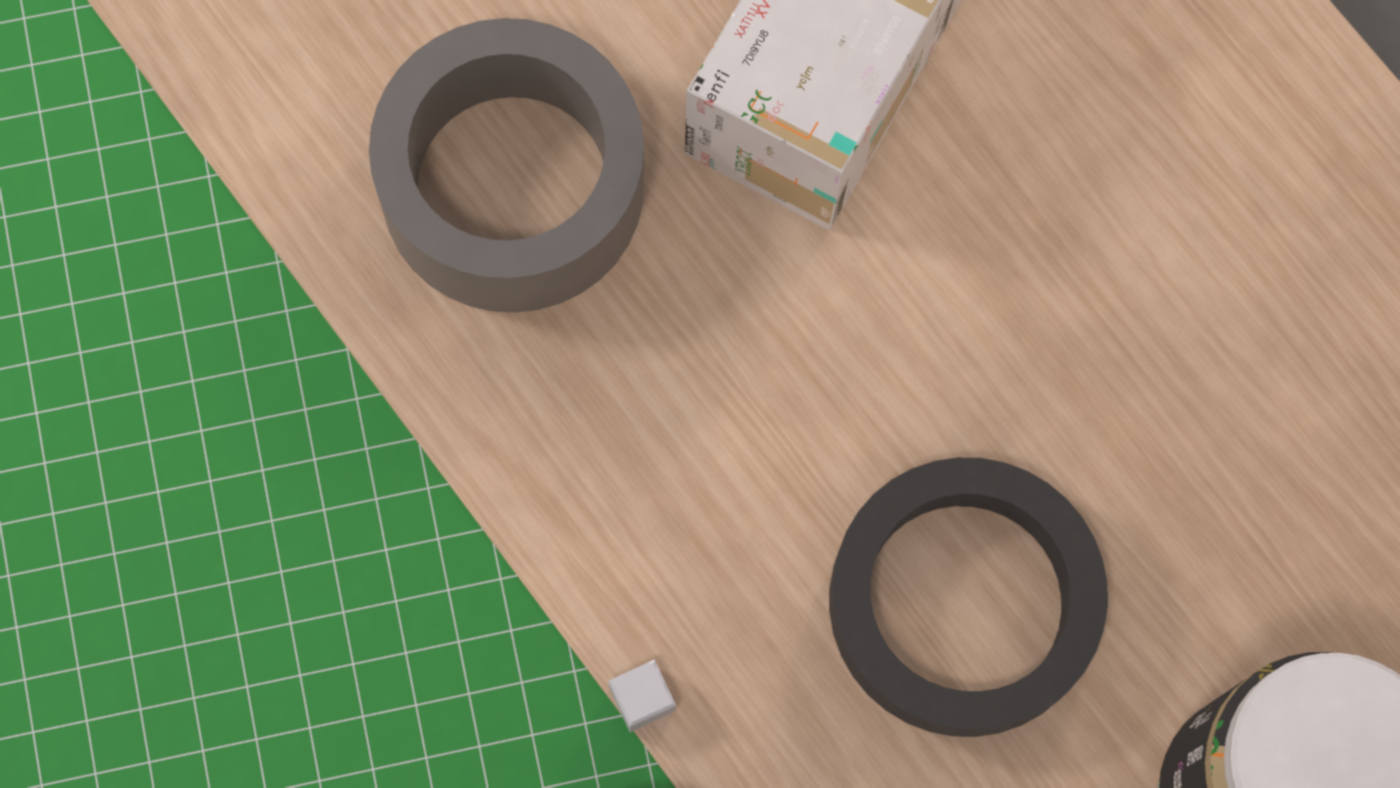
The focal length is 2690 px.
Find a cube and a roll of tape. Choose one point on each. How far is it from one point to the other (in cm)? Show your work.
Cube: pixel (642, 695), depth ≈ 101.5 cm
Roll of tape: pixel (1021, 508), depth ≈ 103.1 cm
Offset in the image plane ≈ 16.1 cm
Depth offset = 103.1 − 101.5 = 1.6 cm
Straight-line distance = √(offset in the image plane² + depth offset²) = √(16.1² + 1.6²) = 16.2 cm
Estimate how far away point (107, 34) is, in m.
1.098
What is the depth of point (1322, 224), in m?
1.086
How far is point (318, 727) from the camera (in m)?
1.031
